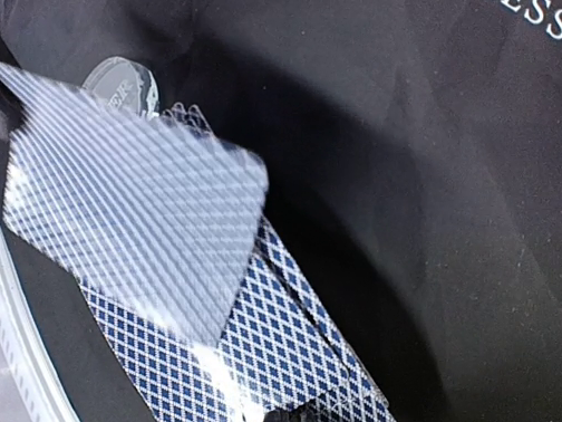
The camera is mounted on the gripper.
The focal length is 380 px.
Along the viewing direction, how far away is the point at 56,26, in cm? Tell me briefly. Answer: Roughly 20.0cm.
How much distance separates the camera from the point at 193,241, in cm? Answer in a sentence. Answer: It's about 8.9cm away.
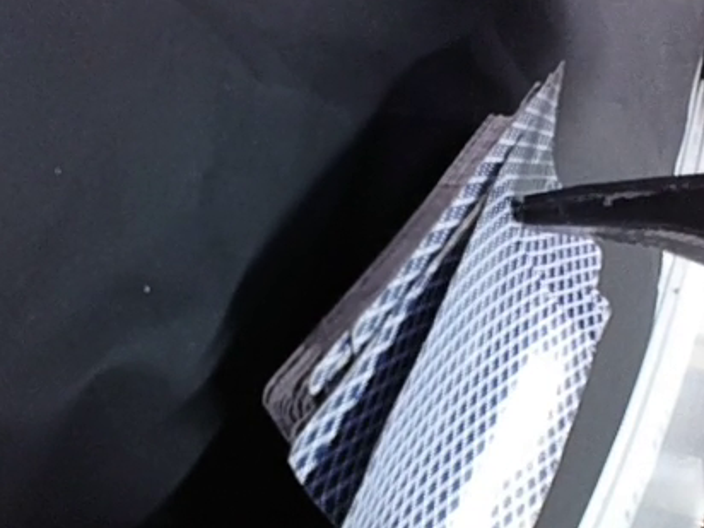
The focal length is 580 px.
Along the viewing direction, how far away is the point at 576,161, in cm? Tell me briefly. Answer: Roughly 16.7cm.
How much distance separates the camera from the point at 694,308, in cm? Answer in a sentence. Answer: It's about 31.6cm away.
